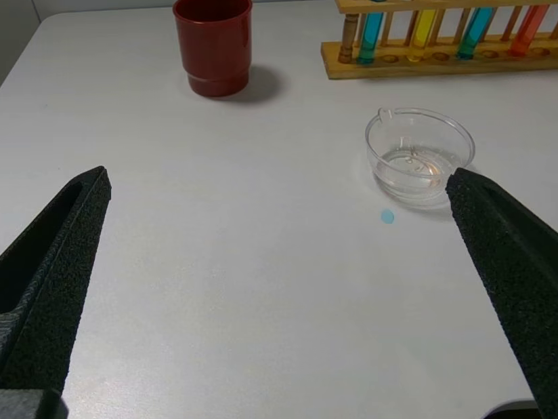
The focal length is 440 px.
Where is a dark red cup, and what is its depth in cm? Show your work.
Position in the image: (222, 34)
Opposite edges: (179, 43), (250, 43)
Apparent size = 250 - 179 = 71 px
Physical size: about 7.3 cm
Depth = focal length * physical size / apparent size = 440 * 7.3 / 71 = 45.2 cm
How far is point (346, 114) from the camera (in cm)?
45.8
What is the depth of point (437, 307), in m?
0.306
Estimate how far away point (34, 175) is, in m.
0.409
